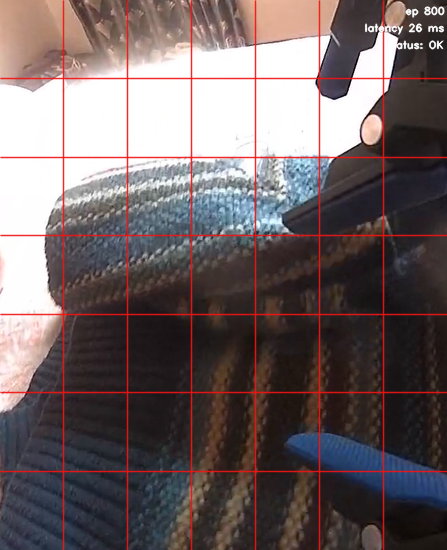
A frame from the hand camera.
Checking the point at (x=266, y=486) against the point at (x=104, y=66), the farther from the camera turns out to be the point at (x=104, y=66).
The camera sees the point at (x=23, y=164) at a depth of 19.5 inches.
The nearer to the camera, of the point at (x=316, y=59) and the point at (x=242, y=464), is the point at (x=242, y=464).
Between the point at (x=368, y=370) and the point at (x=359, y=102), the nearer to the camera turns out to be the point at (x=368, y=370).
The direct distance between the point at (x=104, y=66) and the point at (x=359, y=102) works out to 101.3 inches.
